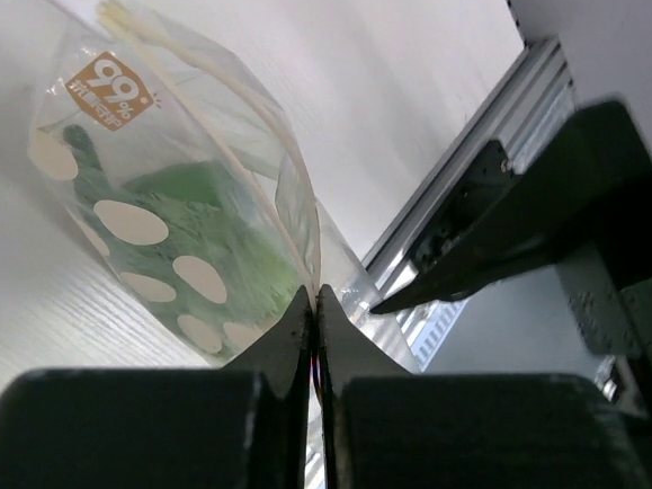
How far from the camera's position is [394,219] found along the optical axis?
0.462m

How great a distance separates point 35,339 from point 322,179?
25.4 centimetres

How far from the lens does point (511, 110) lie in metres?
0.565

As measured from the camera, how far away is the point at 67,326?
0.953 ft

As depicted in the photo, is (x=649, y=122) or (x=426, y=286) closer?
(x=426, y=286)

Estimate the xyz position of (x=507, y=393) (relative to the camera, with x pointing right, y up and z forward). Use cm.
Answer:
(1.4, -1.1, 3.4)

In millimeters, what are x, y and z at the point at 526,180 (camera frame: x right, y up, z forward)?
(62, 20, 137)

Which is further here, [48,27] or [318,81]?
[318,81]

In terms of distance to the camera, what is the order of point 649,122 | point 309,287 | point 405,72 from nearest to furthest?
1. point 309,287
2. point 405,72
3. point 649,122

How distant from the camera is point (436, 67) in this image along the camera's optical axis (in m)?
0.484

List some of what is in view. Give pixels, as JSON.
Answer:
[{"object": "zipper", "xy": [255, 103]}]

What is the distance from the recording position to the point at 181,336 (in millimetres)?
333

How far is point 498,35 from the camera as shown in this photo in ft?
1.799

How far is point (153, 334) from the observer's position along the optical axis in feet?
1.065

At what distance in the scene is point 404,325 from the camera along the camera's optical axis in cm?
47.7

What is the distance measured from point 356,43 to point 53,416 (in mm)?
439

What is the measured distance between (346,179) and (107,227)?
0.215 metres

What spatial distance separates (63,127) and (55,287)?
0.344ft
